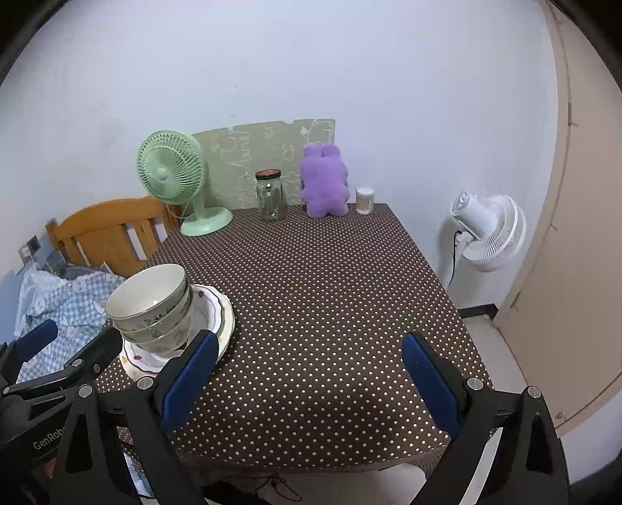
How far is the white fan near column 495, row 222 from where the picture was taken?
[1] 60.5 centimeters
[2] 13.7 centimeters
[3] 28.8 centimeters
[1] 60.5 centimeters

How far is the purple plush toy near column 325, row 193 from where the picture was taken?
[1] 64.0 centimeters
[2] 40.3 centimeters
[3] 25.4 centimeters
[1] 64.0 centimeters

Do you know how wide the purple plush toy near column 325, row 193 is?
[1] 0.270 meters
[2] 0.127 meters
[2] 0.127 meters

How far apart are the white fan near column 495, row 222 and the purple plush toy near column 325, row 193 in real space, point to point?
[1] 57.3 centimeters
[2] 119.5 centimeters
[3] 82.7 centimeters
[1] 57.3 centimeters

